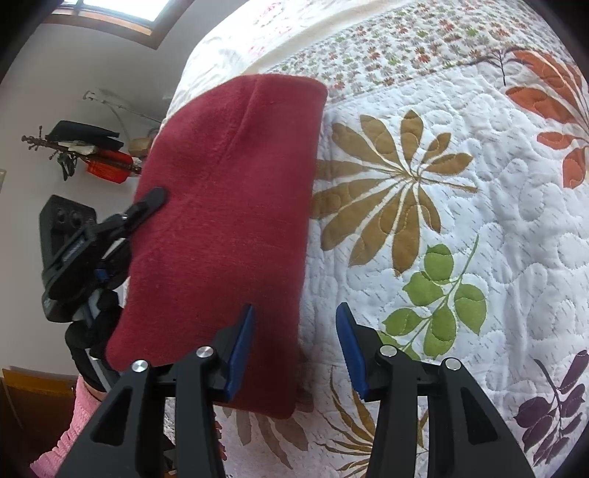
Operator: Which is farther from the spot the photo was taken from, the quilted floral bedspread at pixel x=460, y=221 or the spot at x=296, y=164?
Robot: spot at x=296, y=164
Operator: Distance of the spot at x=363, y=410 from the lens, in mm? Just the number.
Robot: 119
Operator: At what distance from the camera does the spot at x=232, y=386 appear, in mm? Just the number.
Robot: 68
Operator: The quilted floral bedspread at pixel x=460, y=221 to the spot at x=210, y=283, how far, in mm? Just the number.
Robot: 165
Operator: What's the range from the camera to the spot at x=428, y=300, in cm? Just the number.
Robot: 11.5
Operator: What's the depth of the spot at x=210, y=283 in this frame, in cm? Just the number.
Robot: 13.9
